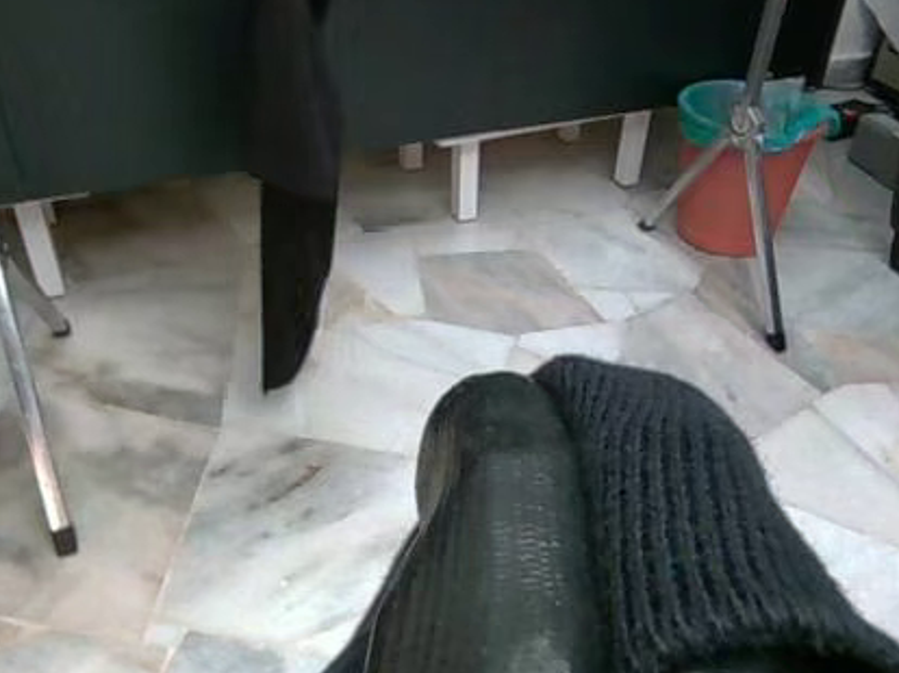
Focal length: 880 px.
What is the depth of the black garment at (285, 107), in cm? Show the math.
Actual size ≈ 9.9 cm
Edges: (252, 107), (337, 107)
Size in the image = 337 - 252 = 85 px
Distance from the camera = focal length × actual size / size in the image = 880 × 9.9 / 85 = 102.5 cm
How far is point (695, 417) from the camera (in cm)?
7.2
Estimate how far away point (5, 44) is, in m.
1.027
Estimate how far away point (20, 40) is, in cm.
103.0
